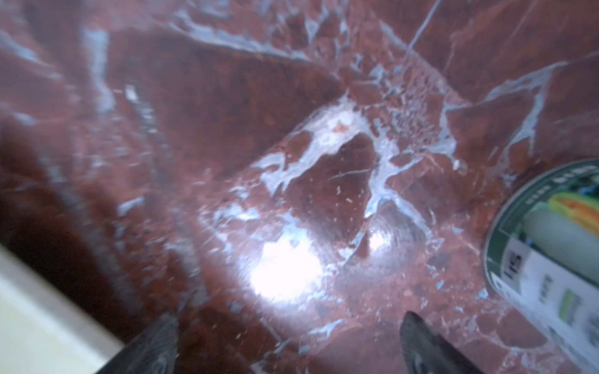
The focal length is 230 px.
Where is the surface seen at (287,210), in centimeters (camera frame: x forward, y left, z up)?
(11.2, 0.6, -1.1)

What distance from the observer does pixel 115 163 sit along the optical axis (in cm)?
10.3

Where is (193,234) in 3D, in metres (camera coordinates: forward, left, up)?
(0.115, 0.054, -0.023)

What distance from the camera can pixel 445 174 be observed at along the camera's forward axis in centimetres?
10.8

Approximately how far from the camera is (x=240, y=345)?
0.449 ft

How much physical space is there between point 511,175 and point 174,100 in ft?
0.494

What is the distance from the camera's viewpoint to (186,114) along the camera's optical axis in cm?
9.8

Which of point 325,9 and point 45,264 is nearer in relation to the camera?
point 325,9

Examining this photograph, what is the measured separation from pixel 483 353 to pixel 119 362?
0.594ft

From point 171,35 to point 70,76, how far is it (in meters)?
0.047

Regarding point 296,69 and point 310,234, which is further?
point 310,234

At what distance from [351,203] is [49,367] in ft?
0.675

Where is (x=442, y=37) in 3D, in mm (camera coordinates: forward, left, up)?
(92, -54, 53)

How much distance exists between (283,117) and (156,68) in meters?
0.055

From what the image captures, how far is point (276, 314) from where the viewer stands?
13.0 centimetres

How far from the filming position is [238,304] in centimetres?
12.8

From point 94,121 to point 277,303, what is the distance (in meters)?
0.120

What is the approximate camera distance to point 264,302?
128mm

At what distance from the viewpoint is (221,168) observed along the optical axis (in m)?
0.105

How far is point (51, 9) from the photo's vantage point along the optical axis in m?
0.085
